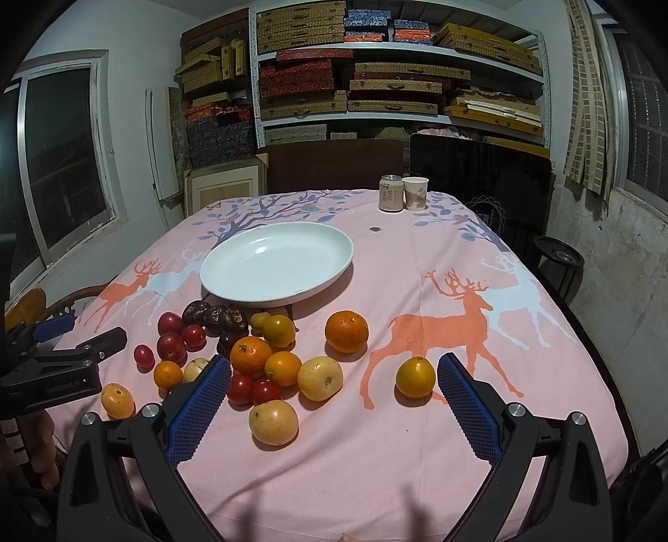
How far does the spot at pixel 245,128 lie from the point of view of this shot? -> 1426 millimetres
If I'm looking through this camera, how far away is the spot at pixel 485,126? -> 1159 millimetres
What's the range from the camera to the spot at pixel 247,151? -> 1509 millimetres
